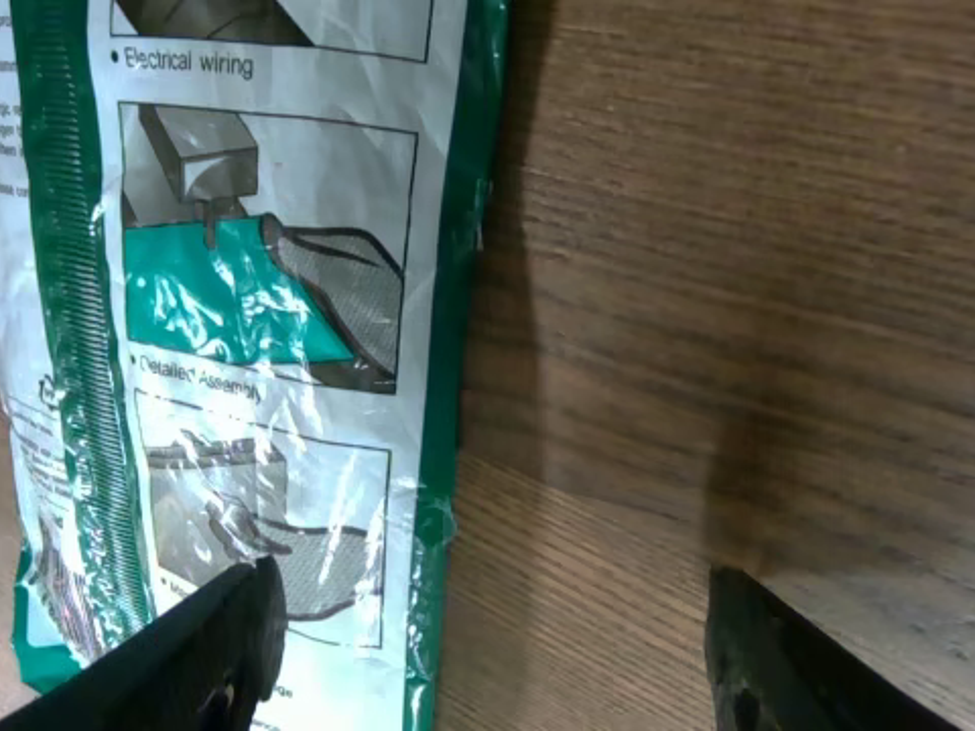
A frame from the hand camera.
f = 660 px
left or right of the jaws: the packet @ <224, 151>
left
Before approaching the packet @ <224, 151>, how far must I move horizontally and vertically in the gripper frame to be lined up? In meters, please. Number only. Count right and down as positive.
[-0.038, -0.059]
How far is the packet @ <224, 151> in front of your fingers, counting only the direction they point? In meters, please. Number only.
0.031
